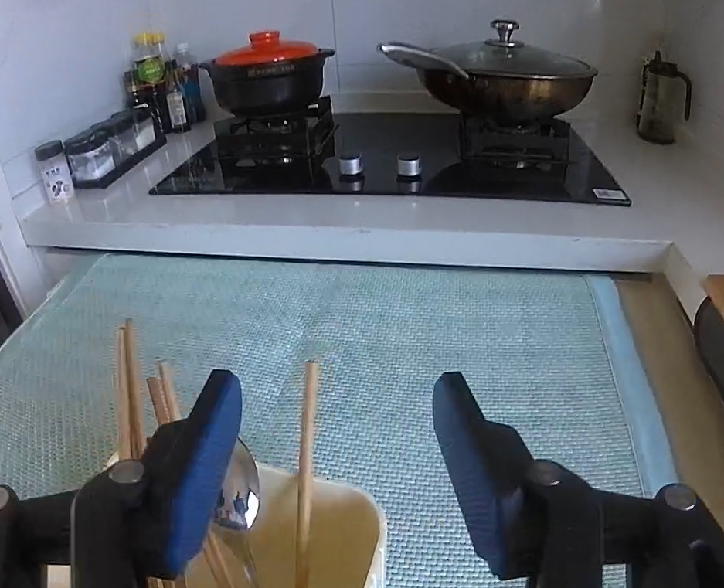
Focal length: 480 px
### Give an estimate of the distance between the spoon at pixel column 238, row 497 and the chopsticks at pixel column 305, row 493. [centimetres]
The vector from the spoon at pixel column 238, row 497 to the chopsticks at pixel column 305, row 493 has a length of 3.8 cm.

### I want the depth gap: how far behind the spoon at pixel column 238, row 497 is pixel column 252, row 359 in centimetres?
The extra depth of pixel column 252, row 359 over the spoon at pixel column 238, row 497 is 25.2 cm.

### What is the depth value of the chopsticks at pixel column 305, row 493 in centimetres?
The chopsticks at pixel column 305, row 493 appear at a camera distance of 22.9 cm.

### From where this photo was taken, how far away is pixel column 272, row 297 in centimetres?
The scene depth at pixel column 272, row 297 is 56.8 cm.

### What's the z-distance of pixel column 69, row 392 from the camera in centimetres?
Pixel column 69, row 392 has a depth from the camera of 44.2 cm.

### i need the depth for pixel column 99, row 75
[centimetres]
Pixel column 99, row 75 appears at a camera distance of 82.8 cm.

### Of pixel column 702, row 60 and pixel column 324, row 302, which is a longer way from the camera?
When pixel column 702, row 60 and pixel column 324, row 302 are compared by camera distance, the farther is pixel column 702, row 60.

